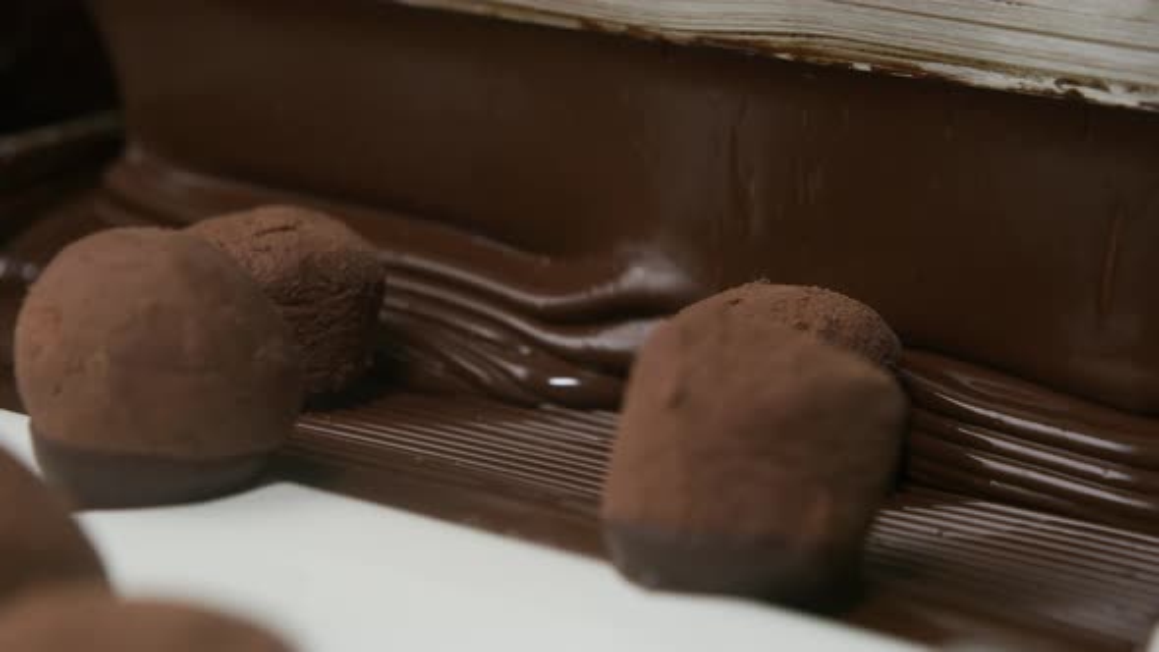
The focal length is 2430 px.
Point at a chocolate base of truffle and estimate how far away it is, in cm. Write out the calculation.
Location: (733, 566)
Endpoints: (607, 546), (859, 586)
Apparent size = √((859 − 607)² + (586 − 546)²) = 255 px
Actual size ≈ 2.3 cm
Distance from the camera = focal length × actual size ÷ apparent size = 2430 × 2.3 ÷ 255 = 21.9 cm
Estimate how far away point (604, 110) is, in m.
0.282
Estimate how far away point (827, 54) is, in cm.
26.0
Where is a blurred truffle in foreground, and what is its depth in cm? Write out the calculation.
Location: (749, 462)
Endpoints: (627, 576), (859, 356)
Apparent size = √((859 − 627)² + (576 − 356)²) = 320 px
Actual size ≈ 2.8 cm
Distance from the camera = focal length × actual size ÷ apparent size = 2430 × 2.8 ÷ 320 = 21.3 cm
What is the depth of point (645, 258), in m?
0.282
